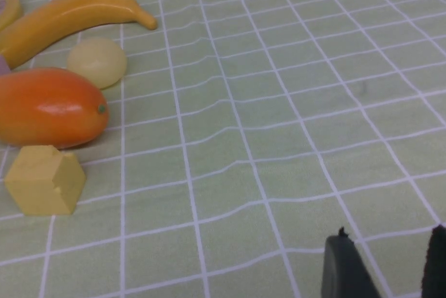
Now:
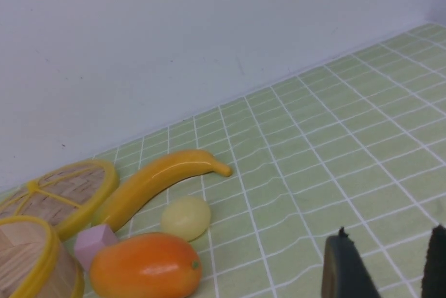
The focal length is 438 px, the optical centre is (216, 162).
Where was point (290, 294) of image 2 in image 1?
[200, 153]
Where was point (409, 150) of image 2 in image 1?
[346, 31]
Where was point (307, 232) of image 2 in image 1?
[229, 95]
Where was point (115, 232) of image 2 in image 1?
[12, 68]
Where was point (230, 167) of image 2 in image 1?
[156, 20]
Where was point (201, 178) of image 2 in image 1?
[121, 27]
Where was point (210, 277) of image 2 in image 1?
[118, 128]
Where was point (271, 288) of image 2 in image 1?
[182, 144]
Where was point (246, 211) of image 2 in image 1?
[167, 69]
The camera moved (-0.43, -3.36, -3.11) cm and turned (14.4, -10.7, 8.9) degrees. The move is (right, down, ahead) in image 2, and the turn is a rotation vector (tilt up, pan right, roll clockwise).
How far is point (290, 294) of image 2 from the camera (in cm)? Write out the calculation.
Same point in image 1: (200, 153)
Lens distortion: small
With the camera's turn undone = (200, 153) rotated by (-14.4, 10.7, -8.9) degrees = (291, 261)
Parallax in y = 261 − 294 = -33 px
Pixels from centre = 261 − 162 = 99 px
Depth = (focal length × move down − pixels from centre × move ahead) / parallax = (438 × (-3.36) − 99 × (-3.11)) / (-33) = (-1471.68 − (-307.89)) / (-33) = -1163.79 / (-33) = 35.3 cm
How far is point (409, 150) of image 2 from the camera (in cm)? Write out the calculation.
Same point in image 1: (346, 31)
Lens distortion: small
With the camera's turn undone = (346, 31) rotated by (-14.4, 10.7, -8.9) degrees = (418, 115)
Parallax in y = 115 − 150 = -35 px
Pixels from centre = 115 − 162 = -47 px
Depth = (focal length × move down − pixels from centre × move ahead) / parallax = (438 × (-3.36) − (-47) × (-3.11)) / (-35) = (-1471.68 − 146.17) / (-35) = -1617.85 / (-35) = 46.2 cm
